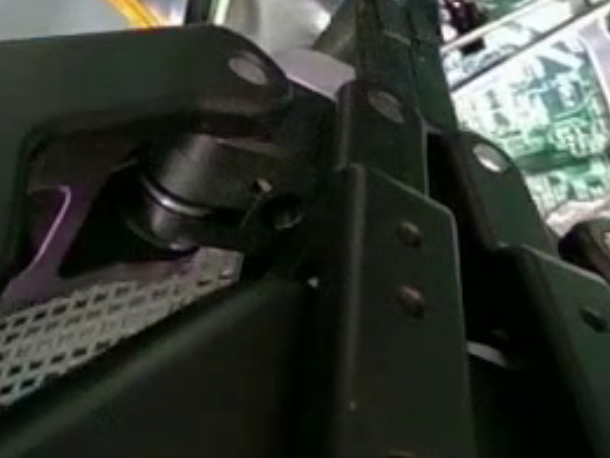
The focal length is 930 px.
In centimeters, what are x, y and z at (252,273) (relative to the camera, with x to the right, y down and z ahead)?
(-0.6, 0.5, 11.2)

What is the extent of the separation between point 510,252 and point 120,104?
0.151 feet

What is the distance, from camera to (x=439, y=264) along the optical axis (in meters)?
0.093

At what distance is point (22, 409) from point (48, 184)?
0.033 metres

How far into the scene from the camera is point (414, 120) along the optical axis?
4.86 inches

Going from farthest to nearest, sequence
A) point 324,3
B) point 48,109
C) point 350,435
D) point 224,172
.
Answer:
point 324,3 > point 224,172 > point 48,109 > point 350,435

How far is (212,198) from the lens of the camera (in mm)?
113

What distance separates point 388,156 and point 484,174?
0.019 metres

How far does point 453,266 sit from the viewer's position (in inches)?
3.72

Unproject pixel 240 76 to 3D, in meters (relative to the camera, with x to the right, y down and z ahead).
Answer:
(-0.008, -0.018, 0.111)

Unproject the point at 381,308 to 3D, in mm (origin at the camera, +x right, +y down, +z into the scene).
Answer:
(7, 7, 83)

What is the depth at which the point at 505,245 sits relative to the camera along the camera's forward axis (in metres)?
0.111

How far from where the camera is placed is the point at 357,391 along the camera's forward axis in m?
0.073

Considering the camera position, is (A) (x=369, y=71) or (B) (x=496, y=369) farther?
(A) (x=369, y=71)

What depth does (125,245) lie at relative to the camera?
0.112 metres

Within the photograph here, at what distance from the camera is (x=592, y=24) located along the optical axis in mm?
179

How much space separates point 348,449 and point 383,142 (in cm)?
5.3

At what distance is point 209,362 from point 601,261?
62 millimetres

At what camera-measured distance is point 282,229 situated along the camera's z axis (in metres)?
0.110

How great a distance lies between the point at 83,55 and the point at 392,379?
4.9 cm

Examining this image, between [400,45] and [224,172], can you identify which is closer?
[224,172]

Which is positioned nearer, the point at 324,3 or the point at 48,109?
the point at 48,109

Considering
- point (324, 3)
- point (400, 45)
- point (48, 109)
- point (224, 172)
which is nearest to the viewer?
point (48, 109)
